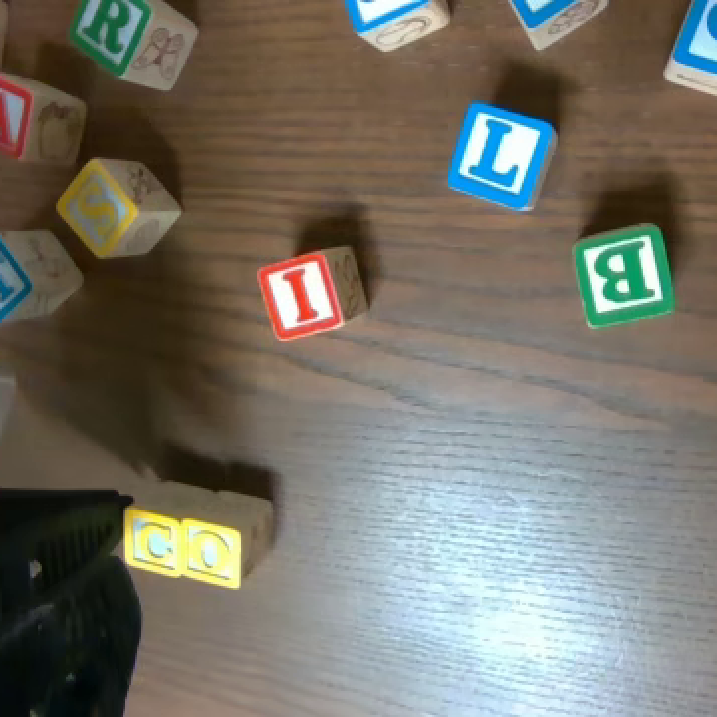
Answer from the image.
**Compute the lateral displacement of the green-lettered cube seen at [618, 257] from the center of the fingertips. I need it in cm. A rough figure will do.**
Right: 6 cm

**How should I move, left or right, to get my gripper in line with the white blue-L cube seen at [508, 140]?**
Right

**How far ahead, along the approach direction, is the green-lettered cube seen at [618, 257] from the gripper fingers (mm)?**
Approx. 141 mm

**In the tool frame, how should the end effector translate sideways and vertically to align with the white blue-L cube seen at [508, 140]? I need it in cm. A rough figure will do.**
Right: 2 cm; up: 5 cm

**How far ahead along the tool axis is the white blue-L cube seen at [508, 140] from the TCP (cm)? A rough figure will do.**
Approx. 16 cm

